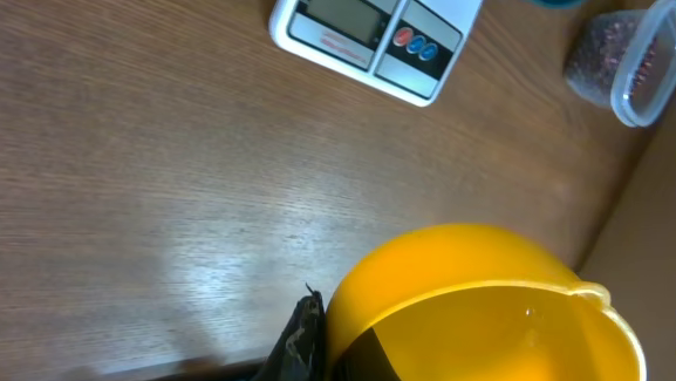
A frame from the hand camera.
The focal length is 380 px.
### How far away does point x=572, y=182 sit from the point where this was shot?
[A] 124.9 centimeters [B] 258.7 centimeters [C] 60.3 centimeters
C

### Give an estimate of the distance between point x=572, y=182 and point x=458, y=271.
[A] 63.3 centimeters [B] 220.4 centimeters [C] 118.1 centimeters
A

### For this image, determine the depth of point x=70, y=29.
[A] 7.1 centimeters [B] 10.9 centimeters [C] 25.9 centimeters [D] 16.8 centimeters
D

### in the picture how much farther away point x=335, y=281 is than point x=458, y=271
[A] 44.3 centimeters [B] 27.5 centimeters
B

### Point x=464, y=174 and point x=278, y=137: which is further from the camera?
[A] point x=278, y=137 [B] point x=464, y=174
B

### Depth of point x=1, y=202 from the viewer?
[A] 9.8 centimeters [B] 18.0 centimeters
B

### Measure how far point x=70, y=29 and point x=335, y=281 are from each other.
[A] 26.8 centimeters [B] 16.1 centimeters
A

